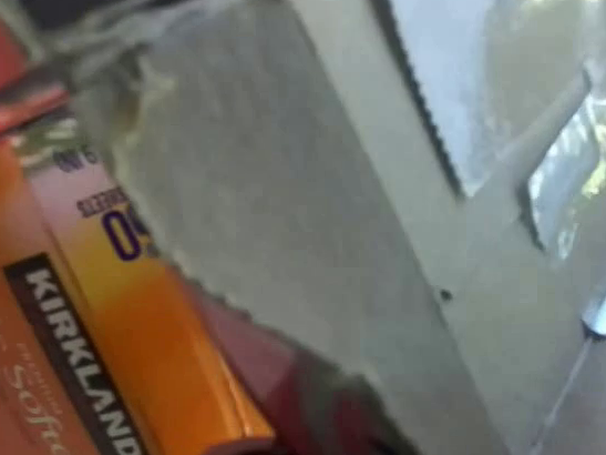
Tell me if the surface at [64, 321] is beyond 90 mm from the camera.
Yes
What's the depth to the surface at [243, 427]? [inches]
It's 8.2 in away.
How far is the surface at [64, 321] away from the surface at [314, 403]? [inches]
About 4.2 in apart.
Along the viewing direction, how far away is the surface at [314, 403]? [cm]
Around 10.6 cm.
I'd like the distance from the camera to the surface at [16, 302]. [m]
Around 0.203 m.
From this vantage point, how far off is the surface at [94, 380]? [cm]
Maybe 19.9 cm.
